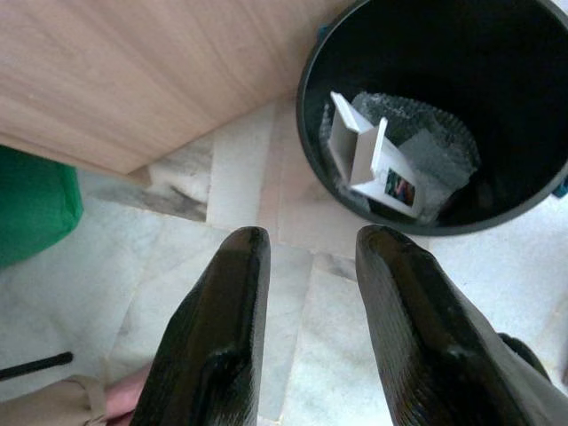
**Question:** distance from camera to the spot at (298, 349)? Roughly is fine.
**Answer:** 0.64 metres

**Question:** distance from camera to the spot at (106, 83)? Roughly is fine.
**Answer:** 0.43 metres

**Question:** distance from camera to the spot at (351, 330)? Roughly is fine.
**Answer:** 0.63 metres

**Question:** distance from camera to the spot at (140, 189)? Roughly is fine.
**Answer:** 0.77 metres

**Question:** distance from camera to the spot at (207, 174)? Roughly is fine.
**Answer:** 0.74 metres

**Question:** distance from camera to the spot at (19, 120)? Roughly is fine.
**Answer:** 0.44 metres

